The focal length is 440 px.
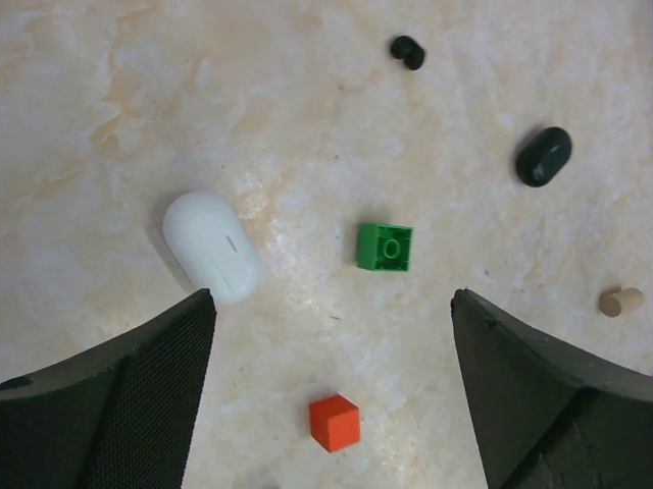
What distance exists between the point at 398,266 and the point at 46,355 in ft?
0.708

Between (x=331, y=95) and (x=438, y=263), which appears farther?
(x=438, y=263)

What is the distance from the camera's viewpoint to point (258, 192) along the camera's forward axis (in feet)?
0.902

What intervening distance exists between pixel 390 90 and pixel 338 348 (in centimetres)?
19.0

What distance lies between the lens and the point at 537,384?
0.088 meters

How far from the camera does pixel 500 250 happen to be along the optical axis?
393 mm

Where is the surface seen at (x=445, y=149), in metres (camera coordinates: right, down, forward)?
(0.095, -0.076, 0.350)

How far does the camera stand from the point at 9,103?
0.209 metres

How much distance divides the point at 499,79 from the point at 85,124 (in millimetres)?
321

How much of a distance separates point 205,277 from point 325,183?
0.105m

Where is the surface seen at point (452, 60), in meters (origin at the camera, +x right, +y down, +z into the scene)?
(0.100, -0.146, 0.346)

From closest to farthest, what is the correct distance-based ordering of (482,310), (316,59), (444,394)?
1. (482,310)
2. (316,59)
3. (444,394)

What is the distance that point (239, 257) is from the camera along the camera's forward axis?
246 millimetres

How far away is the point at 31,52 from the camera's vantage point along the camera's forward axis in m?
0.211

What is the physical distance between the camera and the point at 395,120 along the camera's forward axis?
323 millimetres

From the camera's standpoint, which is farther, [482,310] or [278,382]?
[278,382]

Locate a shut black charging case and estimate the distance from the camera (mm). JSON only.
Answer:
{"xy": [544, 155], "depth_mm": 379}

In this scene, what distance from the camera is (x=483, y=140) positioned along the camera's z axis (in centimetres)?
37.0
